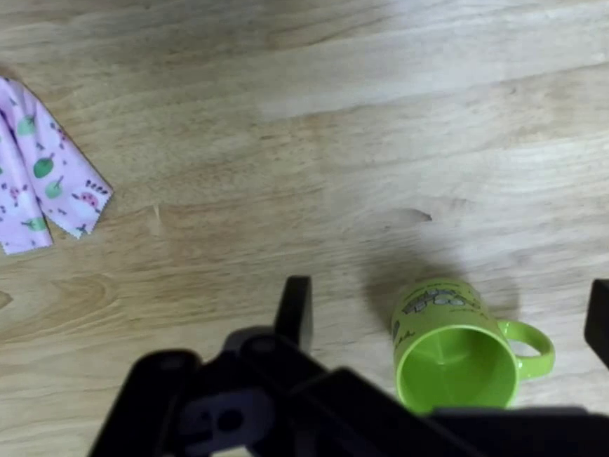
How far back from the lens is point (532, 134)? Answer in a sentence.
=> The image puts point (532, 134) at a depth of 38.9 centimetres.
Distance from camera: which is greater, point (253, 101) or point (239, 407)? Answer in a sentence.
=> Of the pair point (253, 101) and point (239, 407), the one farther out is point (253, 101).
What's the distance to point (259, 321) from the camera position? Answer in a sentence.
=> Along the camera's viewing axis, point (259, 321) is 45.7 centimetres out.
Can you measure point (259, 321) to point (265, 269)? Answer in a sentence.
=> The vector from point (259, 321) to point (265, 269) has a length of 4.9 centimetres.
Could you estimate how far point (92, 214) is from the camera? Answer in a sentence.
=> The estimated depth of point (92, 214) from the camera is 44.1 centimetres.
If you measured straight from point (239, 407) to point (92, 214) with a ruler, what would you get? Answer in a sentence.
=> The 3D distance between point (239, 407) and point (92, 214) comes to 36.6 centimetres.
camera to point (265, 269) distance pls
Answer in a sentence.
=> Point (265, 269) is at a depth of 44.4 centimetres.
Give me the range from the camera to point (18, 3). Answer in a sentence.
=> The range from the camera to point (18, 3) is 41.4 centimetres.
